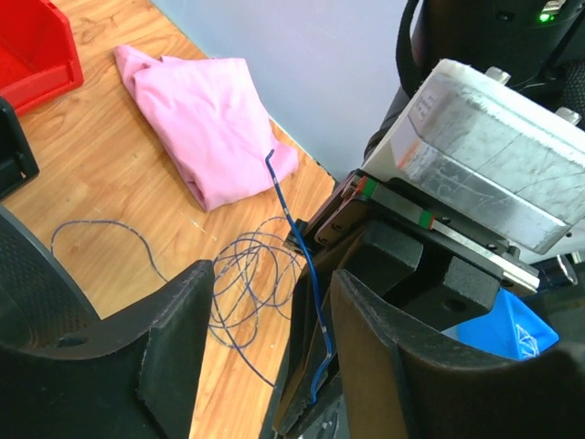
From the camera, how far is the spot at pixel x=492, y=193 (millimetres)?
From the lens, the spot at pixel x=492, y=193 is about 89 millimetres away.
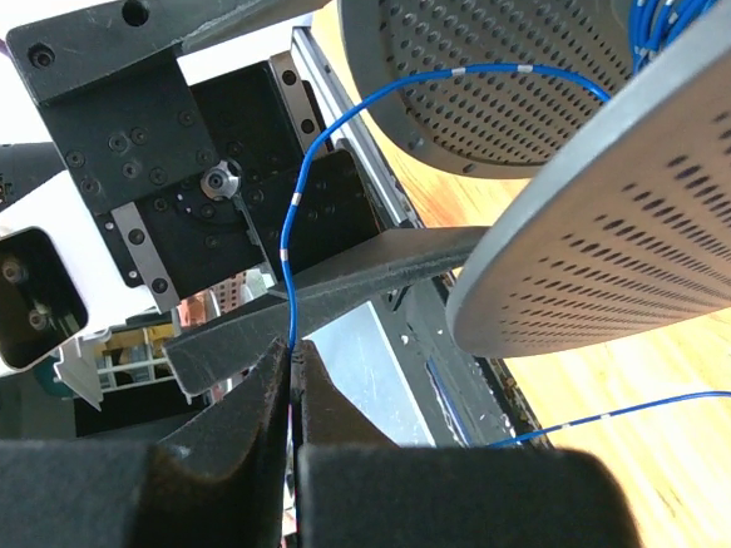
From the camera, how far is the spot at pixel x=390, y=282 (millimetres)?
From the lens, the spot at pixel x=390, y=282 is about 170 millimetres away.
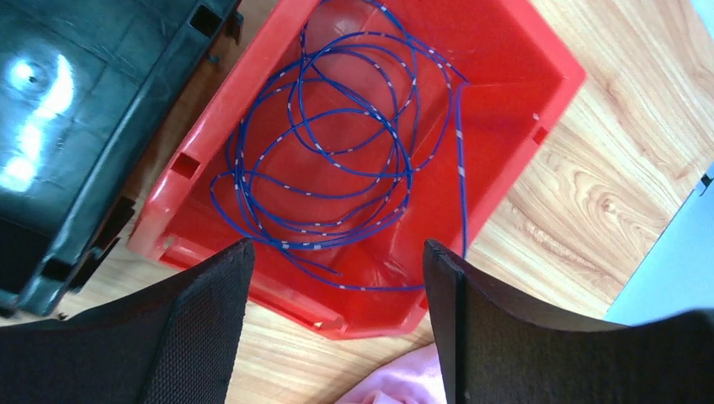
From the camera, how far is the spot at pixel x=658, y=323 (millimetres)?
From the lens, the spot at pixel x=658, y=323 is about 40 millimetres away.
